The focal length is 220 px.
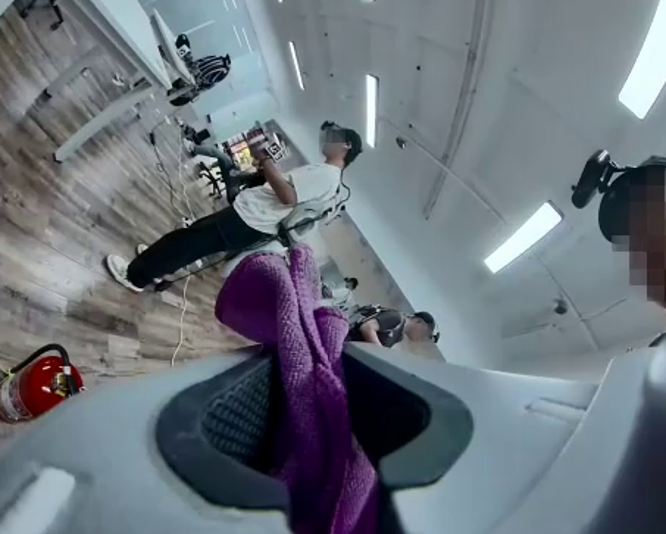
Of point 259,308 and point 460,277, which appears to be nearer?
point 259,308

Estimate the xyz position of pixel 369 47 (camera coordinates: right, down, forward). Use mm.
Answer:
(733, -3594, 2677)

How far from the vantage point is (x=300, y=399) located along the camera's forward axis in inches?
3.29

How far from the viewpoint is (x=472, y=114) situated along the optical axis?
1.992m

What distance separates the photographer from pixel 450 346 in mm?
3105

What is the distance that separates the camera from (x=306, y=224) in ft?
3.616

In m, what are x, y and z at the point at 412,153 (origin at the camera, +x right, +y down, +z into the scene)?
(1.343, -1.815, 3.302)

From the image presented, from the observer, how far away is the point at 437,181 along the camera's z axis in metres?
3.150

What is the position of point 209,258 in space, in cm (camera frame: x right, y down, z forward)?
(-131.3, -7.0, 216.4)

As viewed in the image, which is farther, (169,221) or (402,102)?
(402,102)

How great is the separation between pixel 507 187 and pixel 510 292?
143.5cm

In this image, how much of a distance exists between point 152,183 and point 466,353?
14.345 feet

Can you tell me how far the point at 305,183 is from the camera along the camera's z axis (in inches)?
39.93

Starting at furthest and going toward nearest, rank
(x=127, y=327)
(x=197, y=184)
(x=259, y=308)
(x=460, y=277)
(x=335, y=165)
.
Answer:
(x=460, y=277) > (x=197, y=184) > (x=335, y=165) > (x=127, y=327) > (x=259, y=308)

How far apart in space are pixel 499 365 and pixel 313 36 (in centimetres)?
708.4

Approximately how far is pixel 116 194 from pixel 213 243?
870 millimetres

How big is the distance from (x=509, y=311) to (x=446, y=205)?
1.838 m

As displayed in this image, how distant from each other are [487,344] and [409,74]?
13.614 ft

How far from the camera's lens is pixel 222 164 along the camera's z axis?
2.968 meters

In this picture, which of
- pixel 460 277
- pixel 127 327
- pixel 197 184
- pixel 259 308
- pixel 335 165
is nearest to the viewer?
pixel 259 308

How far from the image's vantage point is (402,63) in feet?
7.935

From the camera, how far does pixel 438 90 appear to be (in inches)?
87.99

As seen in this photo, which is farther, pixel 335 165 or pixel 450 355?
pixel 450 355
